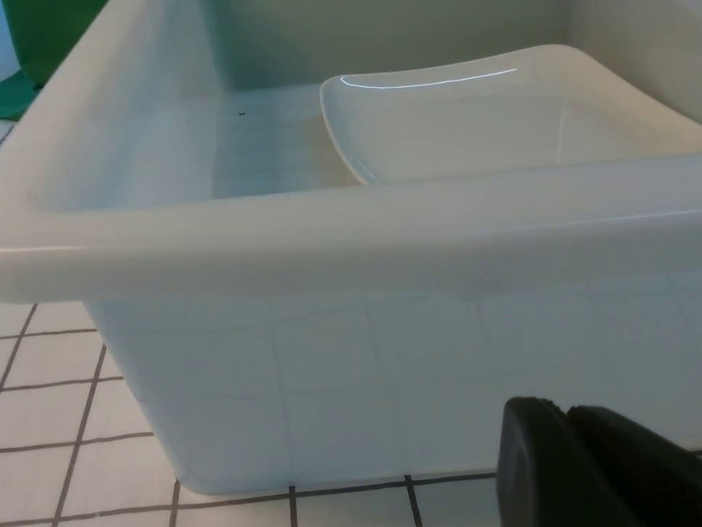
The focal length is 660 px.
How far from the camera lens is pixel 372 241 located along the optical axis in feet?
0.535

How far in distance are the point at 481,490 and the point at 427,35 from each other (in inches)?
17.81

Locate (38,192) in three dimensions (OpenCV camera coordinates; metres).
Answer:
(-0.088, -0.020, 0.183)

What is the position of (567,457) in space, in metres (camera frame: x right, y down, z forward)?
(0.030, 0.027, 0.094)

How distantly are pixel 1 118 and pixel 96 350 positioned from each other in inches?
14.60

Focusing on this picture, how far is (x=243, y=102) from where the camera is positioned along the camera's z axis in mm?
597

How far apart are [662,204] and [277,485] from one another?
0.181 metres

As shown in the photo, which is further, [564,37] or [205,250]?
[564,37]

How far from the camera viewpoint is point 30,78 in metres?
0.638

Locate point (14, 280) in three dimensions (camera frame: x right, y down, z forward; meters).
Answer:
(-0.084, 0.004, 0.162)

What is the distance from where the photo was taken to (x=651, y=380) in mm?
237

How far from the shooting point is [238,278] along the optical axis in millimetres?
164

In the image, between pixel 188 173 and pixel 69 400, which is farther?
pixel 188 173

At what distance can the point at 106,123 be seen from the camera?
24.7 cm

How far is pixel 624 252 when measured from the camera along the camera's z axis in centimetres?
16.8

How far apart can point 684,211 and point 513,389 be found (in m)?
0.092

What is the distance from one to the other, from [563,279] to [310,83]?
0.494 m

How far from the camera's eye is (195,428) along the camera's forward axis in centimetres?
23.6

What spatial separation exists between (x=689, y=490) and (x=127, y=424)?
26.6 centimetres

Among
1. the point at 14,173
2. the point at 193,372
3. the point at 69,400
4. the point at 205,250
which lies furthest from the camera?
the point at 69,400

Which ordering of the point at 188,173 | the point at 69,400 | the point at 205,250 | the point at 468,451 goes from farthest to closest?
the point at 188,173 → the point at 69,400 → the point at 468,451 → the point at 205,250

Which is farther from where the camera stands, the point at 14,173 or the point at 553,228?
the point at 14,173

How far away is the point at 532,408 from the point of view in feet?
0.361
